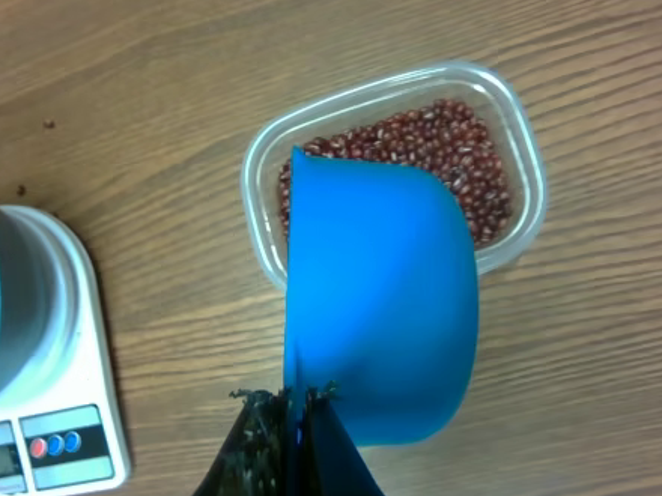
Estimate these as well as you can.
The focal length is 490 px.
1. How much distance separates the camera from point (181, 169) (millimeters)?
363 mm
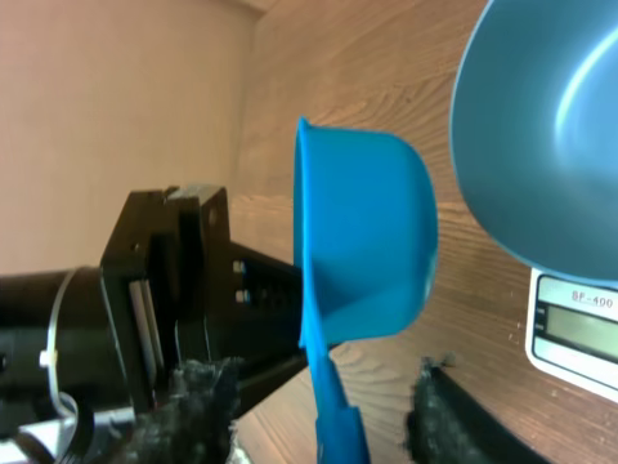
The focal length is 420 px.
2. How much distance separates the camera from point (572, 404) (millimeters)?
252 mm
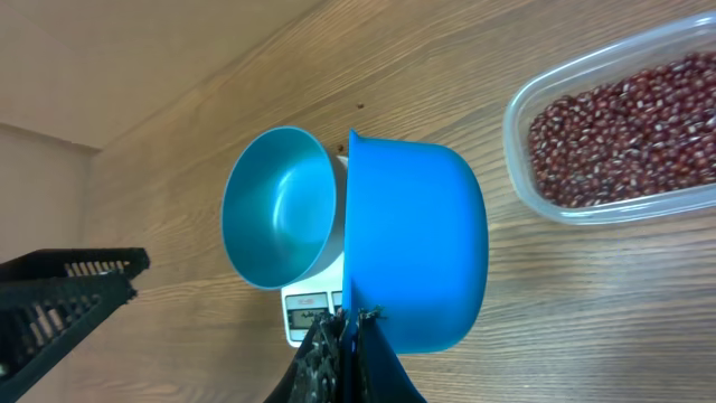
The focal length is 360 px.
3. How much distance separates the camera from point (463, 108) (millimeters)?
380 mm
